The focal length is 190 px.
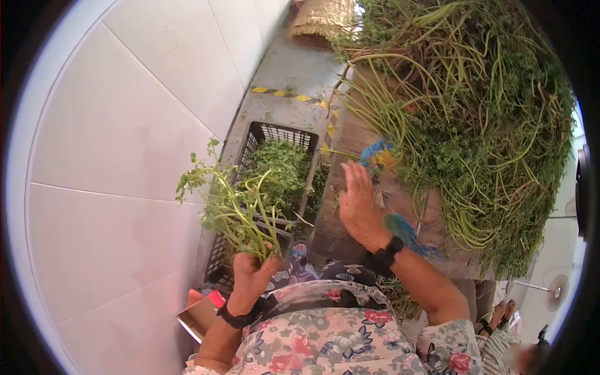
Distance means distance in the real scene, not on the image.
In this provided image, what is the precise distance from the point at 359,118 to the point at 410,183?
0.187 meters

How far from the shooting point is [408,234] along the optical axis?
0.375 meters

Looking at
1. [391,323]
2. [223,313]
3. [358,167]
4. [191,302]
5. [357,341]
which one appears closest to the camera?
[357,341]

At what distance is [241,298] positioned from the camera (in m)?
0.264

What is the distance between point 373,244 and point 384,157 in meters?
0.195

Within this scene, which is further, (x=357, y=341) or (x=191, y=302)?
(x=191, y=302)

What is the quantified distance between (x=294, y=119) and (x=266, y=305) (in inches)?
43.71

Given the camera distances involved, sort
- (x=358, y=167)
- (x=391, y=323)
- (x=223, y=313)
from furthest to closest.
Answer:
(x=358, y=167) > (x=223, y=313) > (x=391, y=323)

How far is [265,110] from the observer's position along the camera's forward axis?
3.849ft

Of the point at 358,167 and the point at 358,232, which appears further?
the point at 358,167

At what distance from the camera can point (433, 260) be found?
0.369 metres

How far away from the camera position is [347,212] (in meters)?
0.329

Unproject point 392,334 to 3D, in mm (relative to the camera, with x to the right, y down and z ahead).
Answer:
(126, 191, 183)

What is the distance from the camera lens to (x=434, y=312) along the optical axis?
8.04 inches

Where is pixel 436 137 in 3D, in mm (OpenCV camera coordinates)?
(328, -134, 359)

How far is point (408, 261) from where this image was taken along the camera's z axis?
0.262 meters

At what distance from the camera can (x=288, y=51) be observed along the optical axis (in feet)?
4.000

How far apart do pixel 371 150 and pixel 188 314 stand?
125.9 cm

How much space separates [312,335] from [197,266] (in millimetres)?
1124

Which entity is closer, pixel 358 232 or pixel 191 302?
pixel 358 232

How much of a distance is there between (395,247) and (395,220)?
0.377 ft

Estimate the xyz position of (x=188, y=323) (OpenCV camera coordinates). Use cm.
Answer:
(-71.0, 83.7, 87.0)

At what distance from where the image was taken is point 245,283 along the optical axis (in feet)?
0.855
